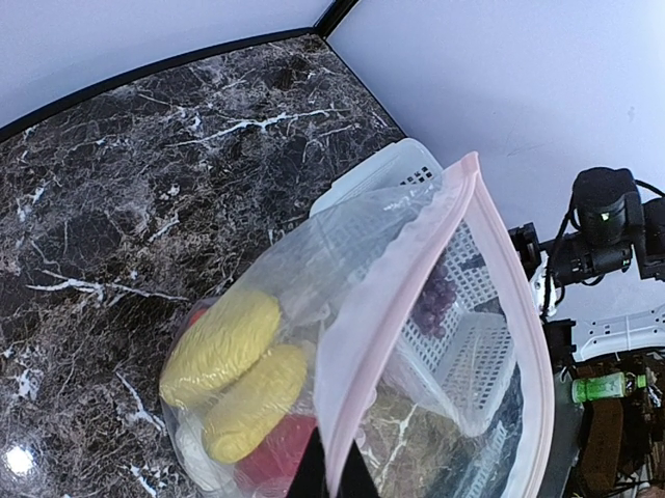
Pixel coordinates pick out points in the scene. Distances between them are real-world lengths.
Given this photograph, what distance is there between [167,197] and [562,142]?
0.652m

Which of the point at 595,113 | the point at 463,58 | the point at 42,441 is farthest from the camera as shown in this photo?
the point at 463,58

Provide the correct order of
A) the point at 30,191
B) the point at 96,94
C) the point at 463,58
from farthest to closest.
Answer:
the point at 463,58
the point at 96,94
the point at 30,191

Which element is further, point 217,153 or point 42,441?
point 217,153

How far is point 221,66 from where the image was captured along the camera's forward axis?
477mm

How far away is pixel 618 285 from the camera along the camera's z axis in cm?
59.3

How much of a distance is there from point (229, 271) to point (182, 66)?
30.7cm

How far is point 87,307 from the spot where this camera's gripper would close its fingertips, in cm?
30.4

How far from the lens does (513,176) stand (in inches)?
24.99

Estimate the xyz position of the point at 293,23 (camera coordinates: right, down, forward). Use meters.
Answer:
(-0.060, -0.454, 0.610)

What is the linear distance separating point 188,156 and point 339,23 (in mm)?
501

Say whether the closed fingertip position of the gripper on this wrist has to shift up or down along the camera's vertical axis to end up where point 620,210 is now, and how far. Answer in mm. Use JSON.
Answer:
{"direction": "up", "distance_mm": 93}

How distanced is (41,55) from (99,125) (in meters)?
0.115

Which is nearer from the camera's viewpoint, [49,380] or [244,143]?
[49,380]

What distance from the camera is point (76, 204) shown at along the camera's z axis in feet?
1.021

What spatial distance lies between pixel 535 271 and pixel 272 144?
0.373 m

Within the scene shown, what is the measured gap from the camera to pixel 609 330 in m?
0.441

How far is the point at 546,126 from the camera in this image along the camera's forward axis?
0.540 metres

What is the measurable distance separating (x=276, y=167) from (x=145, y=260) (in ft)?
0.710

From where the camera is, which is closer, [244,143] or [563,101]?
[244,143]

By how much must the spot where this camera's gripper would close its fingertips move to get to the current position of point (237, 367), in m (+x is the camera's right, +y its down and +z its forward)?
(-0.060, 0.024, 0.132)

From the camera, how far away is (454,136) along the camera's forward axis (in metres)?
0.669

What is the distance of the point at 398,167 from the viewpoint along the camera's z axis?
0.504 m

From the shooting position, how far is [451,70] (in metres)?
0.592

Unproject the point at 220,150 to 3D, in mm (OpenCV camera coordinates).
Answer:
(-131, -127, 430)

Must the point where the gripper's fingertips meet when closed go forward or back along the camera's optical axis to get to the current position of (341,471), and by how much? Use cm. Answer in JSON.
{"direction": "back", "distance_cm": 2.2}

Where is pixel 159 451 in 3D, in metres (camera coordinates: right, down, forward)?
(-0.158, 0.194, 0.281)
